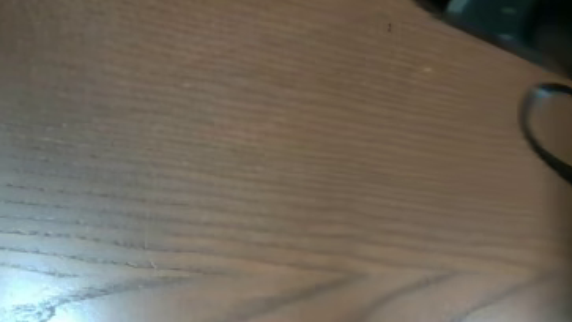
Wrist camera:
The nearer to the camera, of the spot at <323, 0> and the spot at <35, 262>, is the spot at <35, 262>.
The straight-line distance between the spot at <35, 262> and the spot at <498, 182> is 0.30 meters.
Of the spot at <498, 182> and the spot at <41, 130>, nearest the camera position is the spot at <41, 130>.
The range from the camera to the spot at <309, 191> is 0.29 meters.
